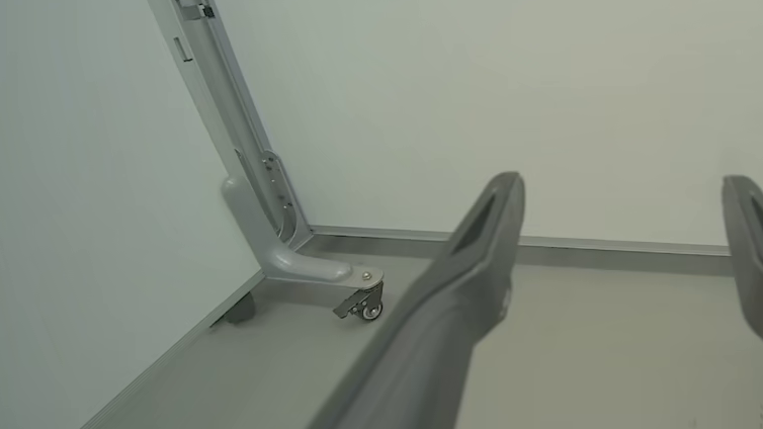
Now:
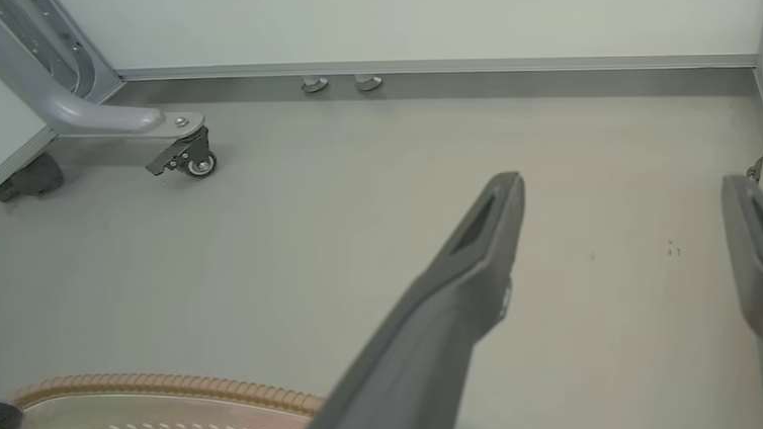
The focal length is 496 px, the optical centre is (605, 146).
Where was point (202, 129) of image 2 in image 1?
[380, 282]
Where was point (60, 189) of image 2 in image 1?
[253, 320]
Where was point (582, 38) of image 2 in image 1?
[684, 229]
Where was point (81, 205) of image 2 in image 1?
[270, 336]
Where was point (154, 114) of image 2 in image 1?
[346, 268]
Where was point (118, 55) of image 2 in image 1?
[316, 214]
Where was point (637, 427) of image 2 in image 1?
out of view
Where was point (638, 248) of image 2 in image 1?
[735, 420]
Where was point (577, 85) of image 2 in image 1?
[673, 263]
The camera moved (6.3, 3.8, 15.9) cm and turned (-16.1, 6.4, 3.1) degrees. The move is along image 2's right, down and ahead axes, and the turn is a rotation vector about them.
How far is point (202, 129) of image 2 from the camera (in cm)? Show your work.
Match in image 1: (380, 282)
Lens distortion: too large to triangulate
Estimated depth ≈ 58.1 cm
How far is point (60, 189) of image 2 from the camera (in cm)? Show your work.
Match in image 1: (253, 320)
Lens distortion: too large to triangulate
Estimated depth ≈ 60.4 cm
